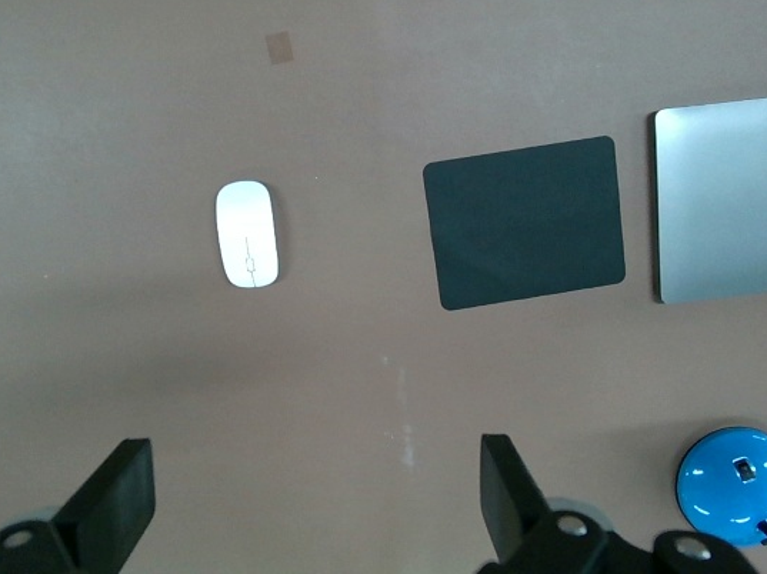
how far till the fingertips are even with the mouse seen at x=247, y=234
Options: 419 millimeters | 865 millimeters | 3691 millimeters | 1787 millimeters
419 millimeters
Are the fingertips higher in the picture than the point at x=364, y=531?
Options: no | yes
yes
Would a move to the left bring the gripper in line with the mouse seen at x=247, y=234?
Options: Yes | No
Yes
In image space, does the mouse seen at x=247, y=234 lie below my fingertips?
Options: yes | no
no
